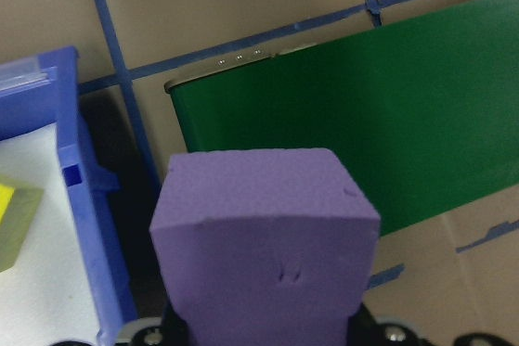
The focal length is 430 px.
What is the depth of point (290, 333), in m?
0.120
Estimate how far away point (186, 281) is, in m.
0.115
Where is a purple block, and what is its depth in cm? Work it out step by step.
Pixel: (265, 234)
Edges: (158, 256), (372, 256)
Size in the image = 372 − 158 = 214 px
True size ≈ 5.6 cm
Depth = focal length × true size ÷ size in the image = 430 × 5.6 ÷ 214 = 11.3 cm
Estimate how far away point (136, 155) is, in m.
0.367
